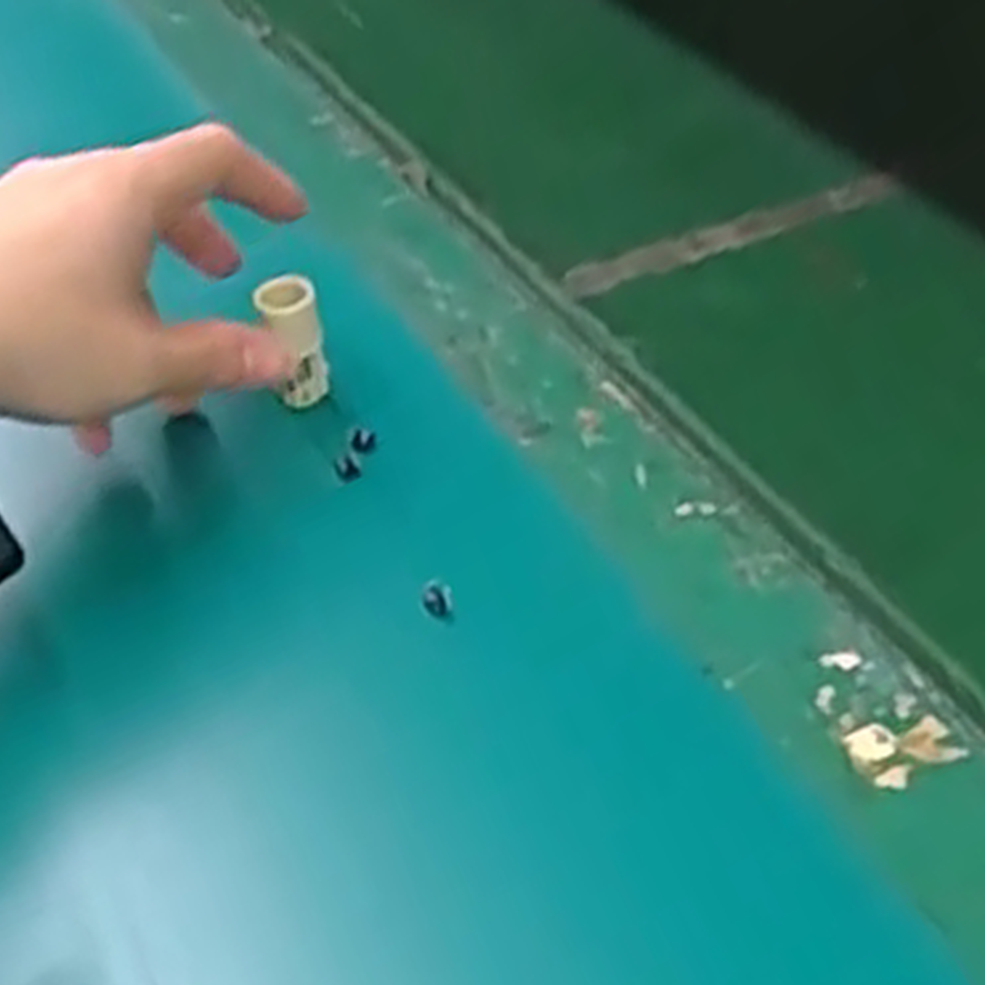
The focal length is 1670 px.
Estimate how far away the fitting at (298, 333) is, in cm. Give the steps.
Endpoints: (277, 275), (315, 405)
Physical size: about 4.2 cm
Size in the image = sqrt((315 - 277)^2 + (405 - 275)^2) = 135 px
Depth = focal length * physical size / size in the image = 1670 * 4.2 / 135 = 52.0 cm
